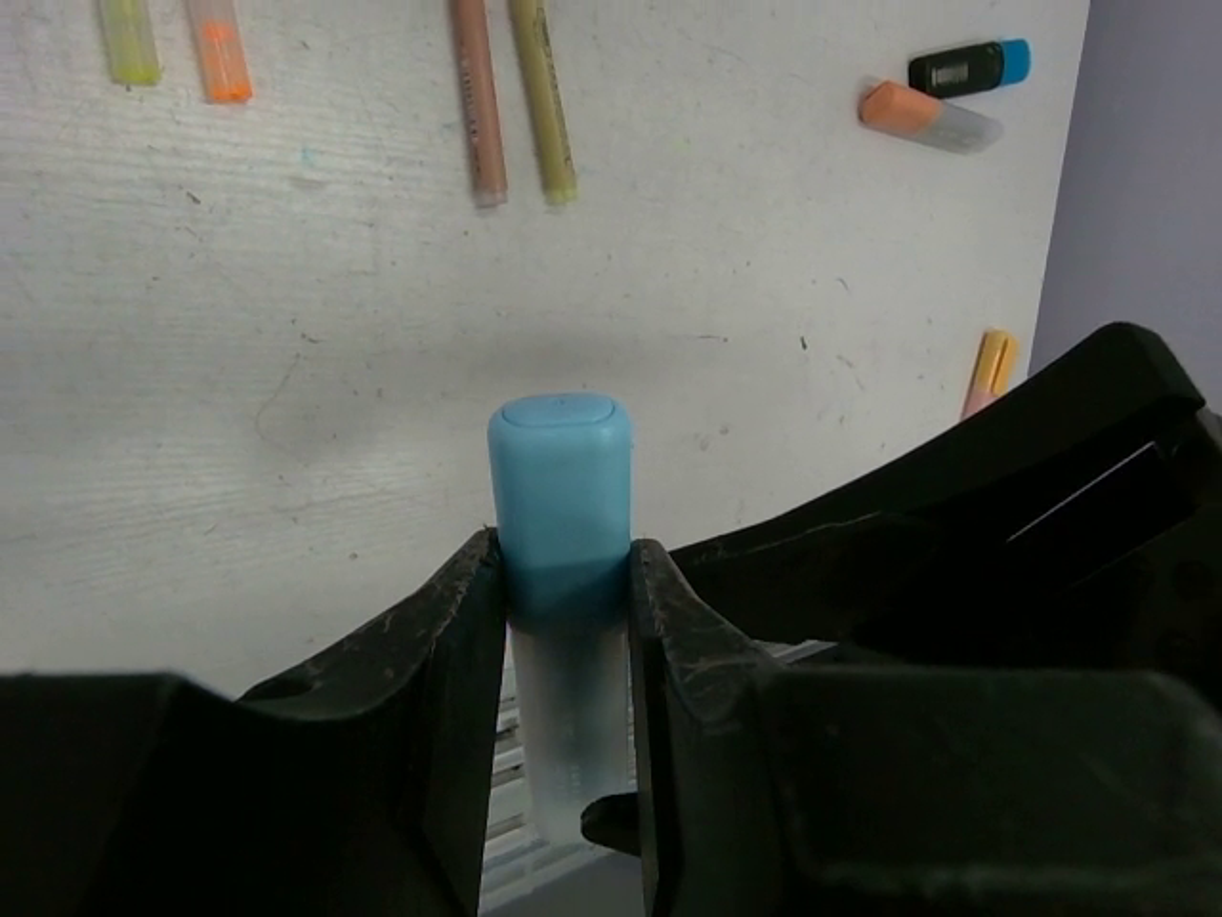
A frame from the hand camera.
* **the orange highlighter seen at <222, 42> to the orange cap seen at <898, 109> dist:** 33.6 centimeters.
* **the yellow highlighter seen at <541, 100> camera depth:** 29.6 centimeters.
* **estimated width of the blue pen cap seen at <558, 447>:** 2.2 centimeters.
